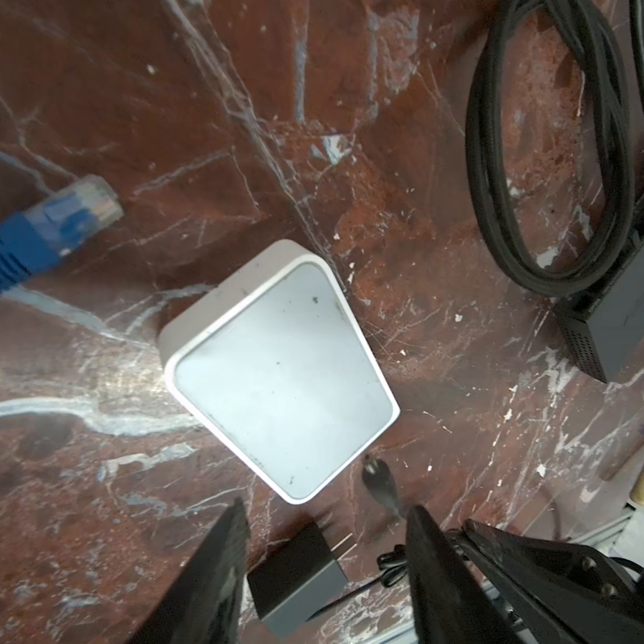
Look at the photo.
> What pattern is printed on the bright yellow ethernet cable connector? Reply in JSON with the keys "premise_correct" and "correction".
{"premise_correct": false, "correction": "The ethernet cable connector is blue and clear, not bright yellow."}
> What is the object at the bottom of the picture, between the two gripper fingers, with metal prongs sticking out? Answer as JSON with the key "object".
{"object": "black power adapter"}
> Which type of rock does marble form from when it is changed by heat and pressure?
Limestone
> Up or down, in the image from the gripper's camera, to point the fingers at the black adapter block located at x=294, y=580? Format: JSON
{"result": "down"}
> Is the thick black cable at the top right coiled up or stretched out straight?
Coiled up
